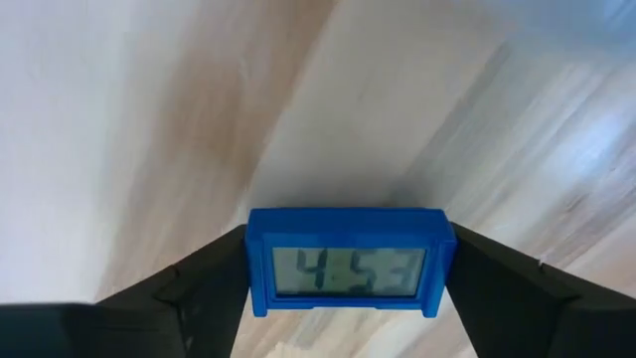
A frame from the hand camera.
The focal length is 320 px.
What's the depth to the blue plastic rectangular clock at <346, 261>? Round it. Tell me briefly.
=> Estimated at 9 cm.
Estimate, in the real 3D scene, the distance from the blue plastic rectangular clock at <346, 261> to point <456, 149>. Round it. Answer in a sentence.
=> My estimate is 5 cm.
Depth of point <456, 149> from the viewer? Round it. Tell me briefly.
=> Maybe 10 cm.
